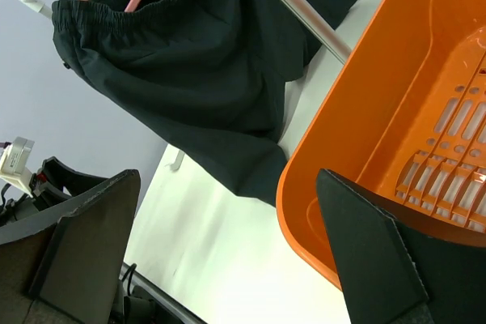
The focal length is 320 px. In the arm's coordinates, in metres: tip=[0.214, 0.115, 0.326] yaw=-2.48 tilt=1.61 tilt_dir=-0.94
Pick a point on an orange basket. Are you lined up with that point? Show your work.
Orange basket: pixel (397, 125)
Spot straight below the gripper: (448, 304)
Offset right in the picture: about 0.037 m, after correcting for the viewing angle (in raw pixels, the point is left of the landing spot)
Offset up in the picture: about 0.192 m
Picture right, in the arm's axes = (cos(yaw), sin(yaw)) = (cos(-2.48), sin(-2.48)) = (-0.789, -0.614)
Picture up, in the arm's axes = (-sin(yaw), cos(yaw)) = (0.614, -0.789)
Move = offset right * picture right + offset up * picture up = 0.037 * (-0.789, -0.614) + 0.192 * (0.614, -0.789) = (0.089, -0.174) m
New position = tip + move = (0.214, 0.115) + (0.089, -0.174) = (0.303, -0.059) m
Length of the move = sqrt(0.089^2 + (-0.174)^2) = 0.195 m
Lined up (within 0.02 m)? 0.195 >= 0.02, so no
